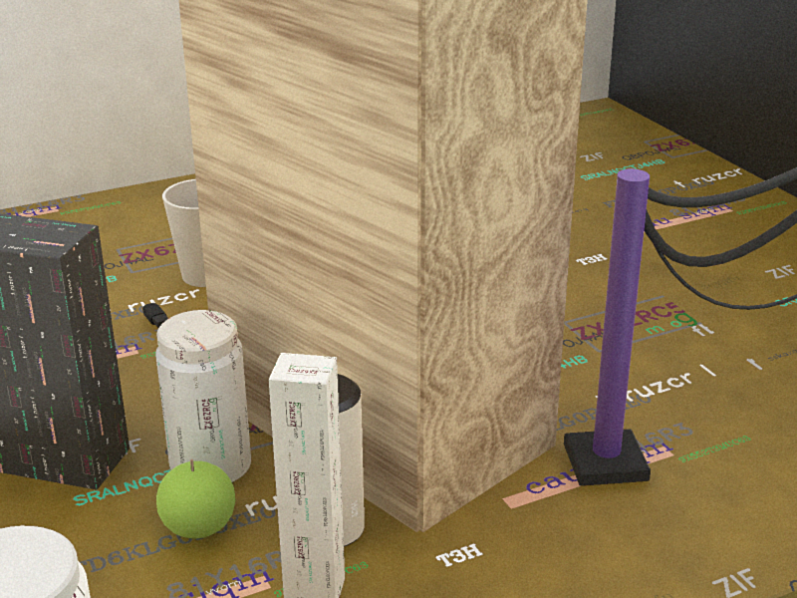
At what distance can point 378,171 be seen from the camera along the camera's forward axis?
2.712ft

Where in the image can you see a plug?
(154,314)

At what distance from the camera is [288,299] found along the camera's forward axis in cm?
96.4

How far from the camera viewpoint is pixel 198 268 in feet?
4.225

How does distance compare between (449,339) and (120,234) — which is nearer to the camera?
(449,339)

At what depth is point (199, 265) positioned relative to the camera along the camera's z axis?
4.217 feet

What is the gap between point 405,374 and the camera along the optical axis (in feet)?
2.902

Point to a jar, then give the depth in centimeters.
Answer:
[203, 391], 94.2 centimeters

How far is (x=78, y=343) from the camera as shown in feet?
3.058

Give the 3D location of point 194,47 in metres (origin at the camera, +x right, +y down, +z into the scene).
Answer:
(-0.159, -0.196, 0.936)

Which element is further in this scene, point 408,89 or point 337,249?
point 337,249

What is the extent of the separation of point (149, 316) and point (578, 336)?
0.436 m

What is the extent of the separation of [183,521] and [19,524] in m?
0.147

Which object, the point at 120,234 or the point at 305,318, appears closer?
the point at 305,318

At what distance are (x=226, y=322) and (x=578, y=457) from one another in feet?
1.029

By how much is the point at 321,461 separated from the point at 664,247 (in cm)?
31.8

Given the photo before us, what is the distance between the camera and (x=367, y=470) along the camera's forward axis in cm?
96.8

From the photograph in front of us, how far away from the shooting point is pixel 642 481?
3.285 ft

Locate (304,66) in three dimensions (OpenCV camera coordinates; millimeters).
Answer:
(-66, -164, 845)
